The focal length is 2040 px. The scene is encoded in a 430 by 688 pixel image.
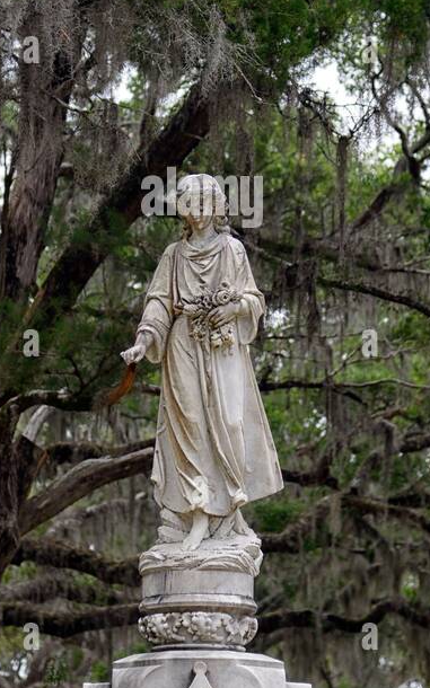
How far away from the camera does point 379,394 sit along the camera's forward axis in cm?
1680

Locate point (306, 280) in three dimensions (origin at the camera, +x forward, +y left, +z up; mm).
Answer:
(13921, -624, 436)

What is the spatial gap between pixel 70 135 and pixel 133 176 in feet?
2.49

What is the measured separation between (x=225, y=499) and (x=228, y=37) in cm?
380

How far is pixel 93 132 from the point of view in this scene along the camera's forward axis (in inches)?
500

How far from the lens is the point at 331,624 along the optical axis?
56.6 feet

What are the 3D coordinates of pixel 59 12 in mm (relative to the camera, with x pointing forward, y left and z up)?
(11335, 872, 1853)

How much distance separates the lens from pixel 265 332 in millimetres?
15406

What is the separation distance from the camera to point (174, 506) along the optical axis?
30.2ft

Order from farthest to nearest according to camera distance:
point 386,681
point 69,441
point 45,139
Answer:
point 386,681 → point 69,441 → point 45,139

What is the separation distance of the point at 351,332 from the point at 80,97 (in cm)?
480

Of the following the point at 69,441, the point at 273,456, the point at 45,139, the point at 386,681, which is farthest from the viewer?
the point at 386,681

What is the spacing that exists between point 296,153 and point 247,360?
6.42 m

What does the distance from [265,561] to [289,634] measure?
2.09 meters

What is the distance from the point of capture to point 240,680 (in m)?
8.87

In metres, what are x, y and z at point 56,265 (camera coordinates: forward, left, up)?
(13.51, 1.05, 0.52)

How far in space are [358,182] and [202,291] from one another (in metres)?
7.95

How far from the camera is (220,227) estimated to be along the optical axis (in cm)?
974

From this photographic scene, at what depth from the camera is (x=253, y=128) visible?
42.6ft

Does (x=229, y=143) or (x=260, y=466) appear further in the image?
(x=229, y=143)

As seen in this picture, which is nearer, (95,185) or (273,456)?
(273,456)

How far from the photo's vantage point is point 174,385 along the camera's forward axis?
30.7 ft

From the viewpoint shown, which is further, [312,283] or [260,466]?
[312,283]
